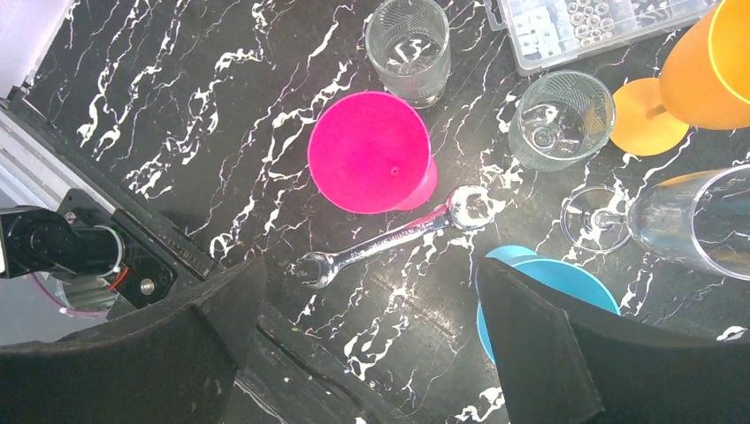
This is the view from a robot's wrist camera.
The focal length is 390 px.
the wrench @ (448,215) side-to-side offset from the jaws (inches): right 3.2
forward reach from the gripper tips to the wrench (inches): 7.0
